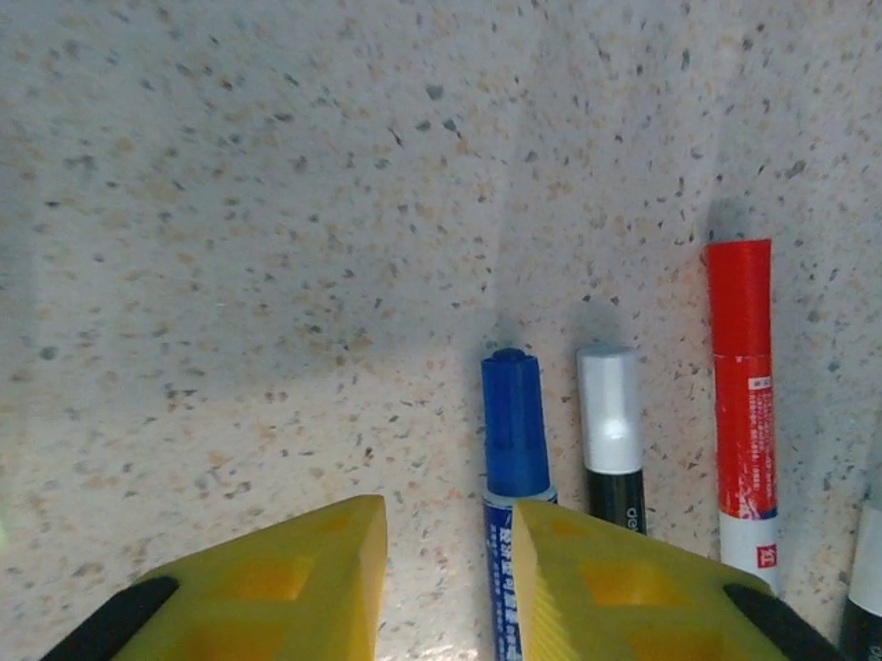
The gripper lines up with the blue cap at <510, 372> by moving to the right.
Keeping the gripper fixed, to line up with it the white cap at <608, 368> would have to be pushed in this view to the left.
